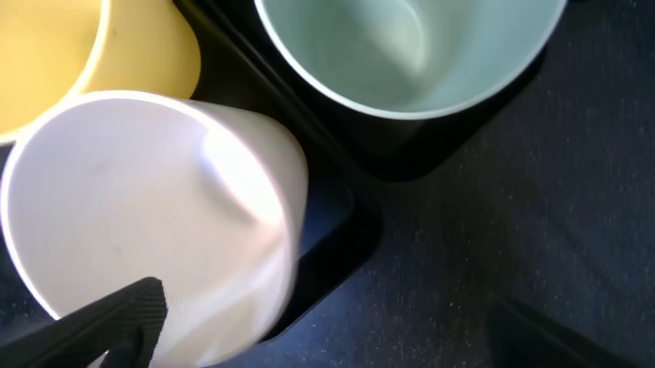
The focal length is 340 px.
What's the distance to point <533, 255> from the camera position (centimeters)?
Roughly 17.0 cm from the viewpoint.
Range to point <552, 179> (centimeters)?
That's 16.3 cm.
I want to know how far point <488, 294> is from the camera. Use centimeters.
17.4 cm or so.
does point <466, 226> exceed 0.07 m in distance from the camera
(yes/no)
Yes.
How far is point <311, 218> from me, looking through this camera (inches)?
6.7 in.
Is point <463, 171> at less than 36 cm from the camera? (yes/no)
Yes.
